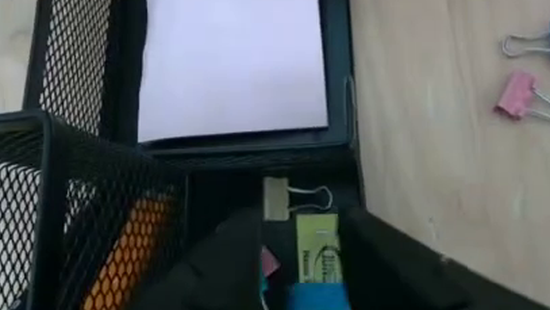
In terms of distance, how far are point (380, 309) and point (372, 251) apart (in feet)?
0.034

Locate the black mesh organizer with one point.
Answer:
(76, 15)

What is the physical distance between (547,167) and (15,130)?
0.159 m

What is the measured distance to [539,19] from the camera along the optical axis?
16.0 cm

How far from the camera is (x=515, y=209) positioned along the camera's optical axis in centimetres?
15.0

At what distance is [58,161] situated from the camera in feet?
0.292

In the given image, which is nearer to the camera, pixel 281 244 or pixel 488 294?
pixel 488 294

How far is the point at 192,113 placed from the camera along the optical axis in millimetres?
165

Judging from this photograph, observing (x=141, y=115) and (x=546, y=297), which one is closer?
(x=546, y=297)

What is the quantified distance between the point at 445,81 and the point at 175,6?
10.9 centimetres

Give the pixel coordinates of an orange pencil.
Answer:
(130,257)

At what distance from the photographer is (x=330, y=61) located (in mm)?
165

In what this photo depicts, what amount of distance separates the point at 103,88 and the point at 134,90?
1.2cm

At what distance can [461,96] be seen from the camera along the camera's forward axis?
0.161 meters

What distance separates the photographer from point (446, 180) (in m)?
0.156

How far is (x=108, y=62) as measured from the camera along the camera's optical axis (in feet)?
0.580

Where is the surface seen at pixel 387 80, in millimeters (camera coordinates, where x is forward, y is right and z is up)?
(167, 42, 28)

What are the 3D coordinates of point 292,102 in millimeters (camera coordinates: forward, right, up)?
(158, 6, 19)
